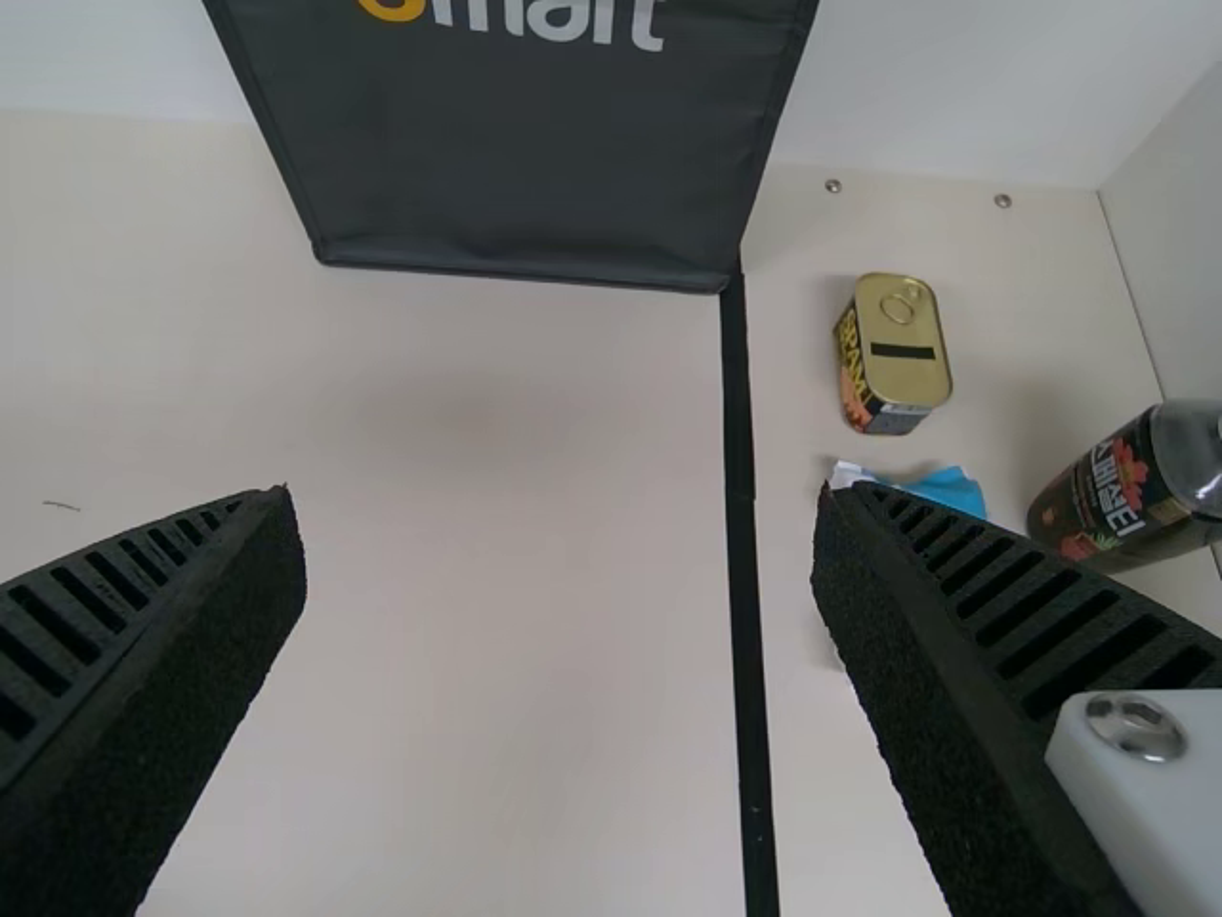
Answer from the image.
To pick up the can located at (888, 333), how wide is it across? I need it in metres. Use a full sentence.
The real-world width of the can located at (888, 333) is close to 0.064 m.
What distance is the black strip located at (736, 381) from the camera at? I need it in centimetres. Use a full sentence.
The estimated depth of the black strip located at (736, 381) from the camera is 50.9 cm.
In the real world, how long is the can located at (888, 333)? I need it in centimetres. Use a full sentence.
Measured along its longest side, the can located at (888, 333) is about 10.9 cm.
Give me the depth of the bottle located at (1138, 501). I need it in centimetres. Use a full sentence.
The camera sees the bottle located at (1138, 501) at a depth of 38.8 cm.
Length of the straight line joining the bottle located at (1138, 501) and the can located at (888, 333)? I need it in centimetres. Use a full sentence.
The actual distance between the bottle located at (1138, 501) and the can located at (888, 333) is close to 17.0 cm.
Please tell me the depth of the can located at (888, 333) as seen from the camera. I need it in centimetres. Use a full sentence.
The can located at (888, 333) is at a depth of 48.2 cm.
